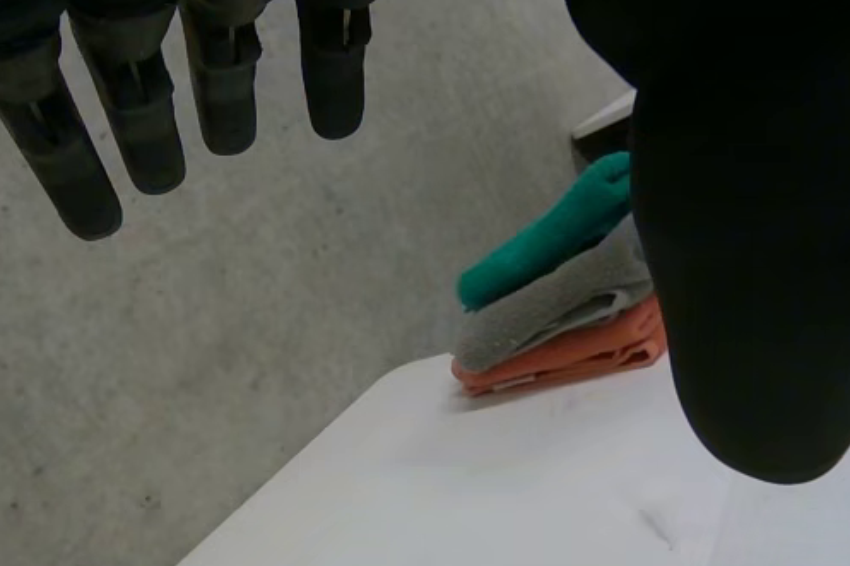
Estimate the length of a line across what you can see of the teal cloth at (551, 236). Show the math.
Real span ≈ 4.6 cm
Endpoints: (537, 219), (569, 257)
Apparent span = √((569 − 537)² + (257 − 219)²) = 50 px
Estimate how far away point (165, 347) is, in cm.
76.7
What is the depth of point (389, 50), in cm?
118.2
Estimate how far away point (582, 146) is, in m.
1.725
